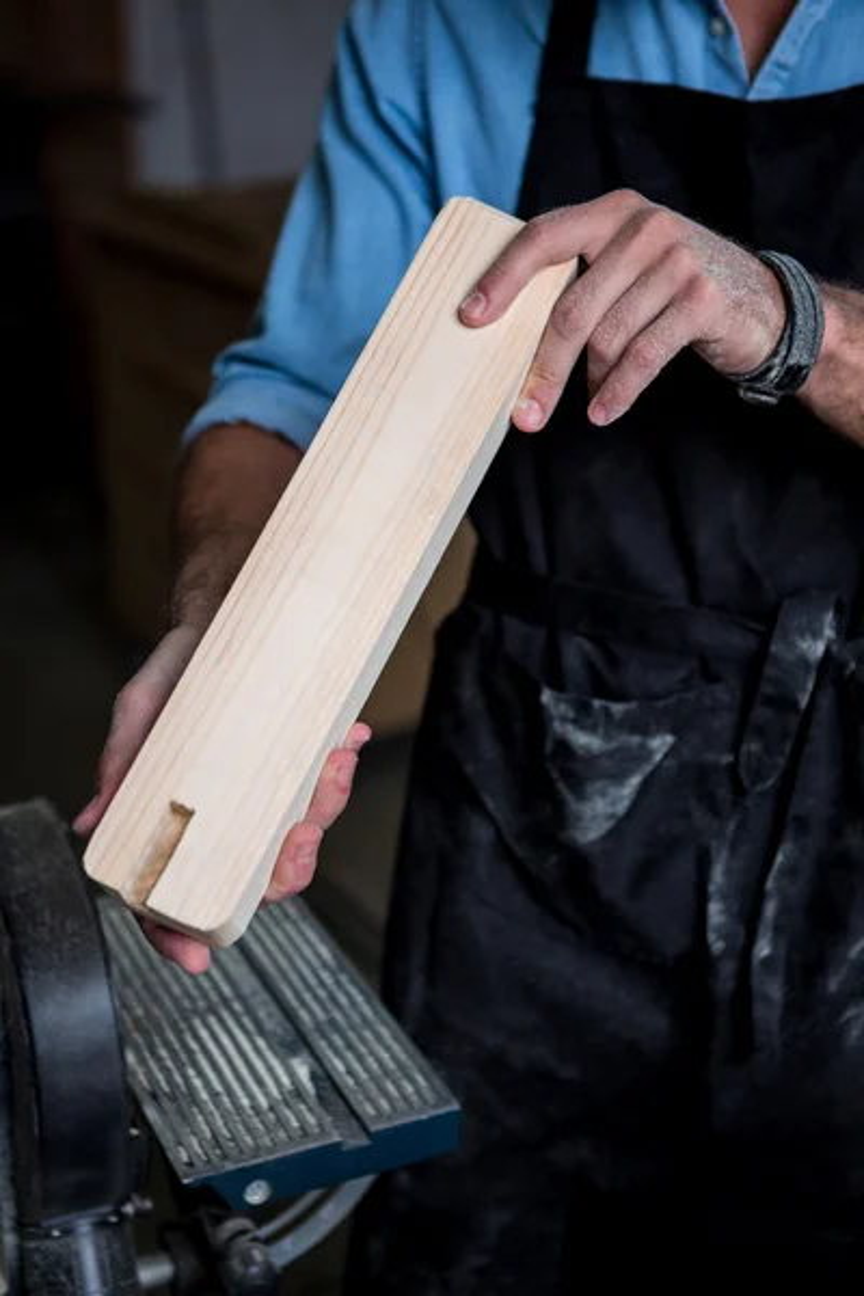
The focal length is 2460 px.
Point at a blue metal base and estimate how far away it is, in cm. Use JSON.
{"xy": [273, 1063], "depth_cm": 121.1}
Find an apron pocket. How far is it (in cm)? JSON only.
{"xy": [595, 793], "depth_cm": 131.1}
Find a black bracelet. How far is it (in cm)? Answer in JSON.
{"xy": [791, 338], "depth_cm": 110.5}
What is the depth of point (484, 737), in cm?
135.7
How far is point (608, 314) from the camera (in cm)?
106.5
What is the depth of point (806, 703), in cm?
126.6
